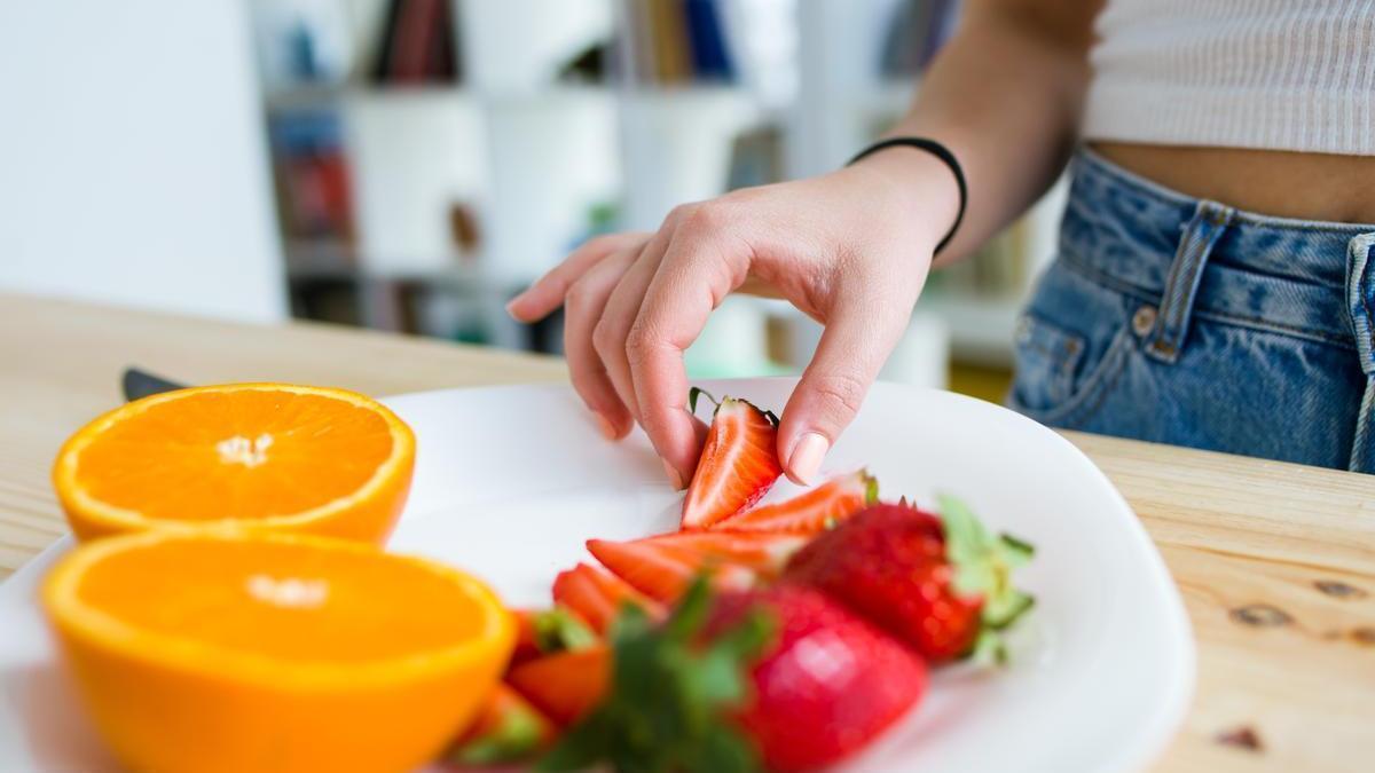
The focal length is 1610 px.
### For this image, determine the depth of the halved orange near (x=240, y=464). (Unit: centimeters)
The halved orange near (x=240, y=464) sits about 32.7 centimeters away.

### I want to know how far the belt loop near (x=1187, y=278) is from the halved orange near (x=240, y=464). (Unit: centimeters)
Somewhere around 26.0 centimeters.

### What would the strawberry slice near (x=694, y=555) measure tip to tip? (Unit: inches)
Looks like 1.6 inches.

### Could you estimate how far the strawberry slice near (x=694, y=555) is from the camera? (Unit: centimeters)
About 33.1 centimeters.

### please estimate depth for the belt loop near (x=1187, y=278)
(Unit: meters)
It's 0.443 meters away.

